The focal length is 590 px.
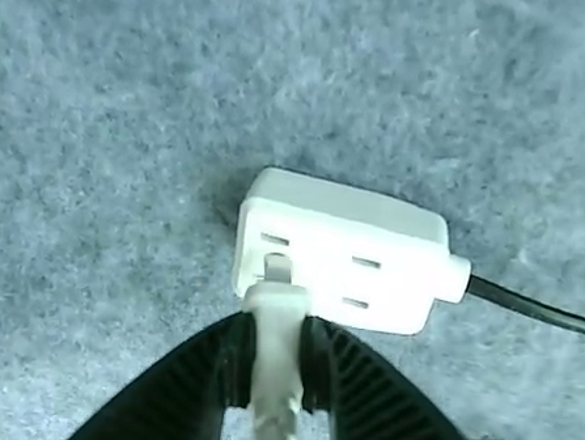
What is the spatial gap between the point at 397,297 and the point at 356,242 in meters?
0.018

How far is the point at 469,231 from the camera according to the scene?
15.2 cm

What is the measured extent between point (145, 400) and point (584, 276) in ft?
0.380

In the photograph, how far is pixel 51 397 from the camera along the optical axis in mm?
191

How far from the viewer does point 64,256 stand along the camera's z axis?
168 millimetres

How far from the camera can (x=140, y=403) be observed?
0.099 m

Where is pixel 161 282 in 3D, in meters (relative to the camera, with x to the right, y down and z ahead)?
(-0.037, 0.018, 0.168)

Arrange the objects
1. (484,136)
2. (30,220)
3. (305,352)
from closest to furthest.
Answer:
(305,352), (484,136), (30,220)

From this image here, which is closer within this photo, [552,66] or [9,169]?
[552,66]

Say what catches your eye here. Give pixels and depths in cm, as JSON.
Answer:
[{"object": "grey carpeted worktop", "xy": [67, 68], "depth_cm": 14.6}, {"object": "white outlet block", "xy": [350, 256], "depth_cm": 13.6}, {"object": "white two-prong plug", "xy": [275, 384], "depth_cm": 12.0}]

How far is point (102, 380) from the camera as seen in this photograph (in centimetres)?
18.6

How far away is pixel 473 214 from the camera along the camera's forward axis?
0.491 ft

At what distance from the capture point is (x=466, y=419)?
179mm

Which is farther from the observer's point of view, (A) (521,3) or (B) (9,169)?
(B) (9,169)

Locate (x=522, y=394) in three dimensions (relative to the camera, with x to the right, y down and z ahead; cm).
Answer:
(6.8, 5.2, 17.3)

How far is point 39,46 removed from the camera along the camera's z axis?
5.69 inches

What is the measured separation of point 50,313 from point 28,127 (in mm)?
57

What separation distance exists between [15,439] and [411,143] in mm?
164
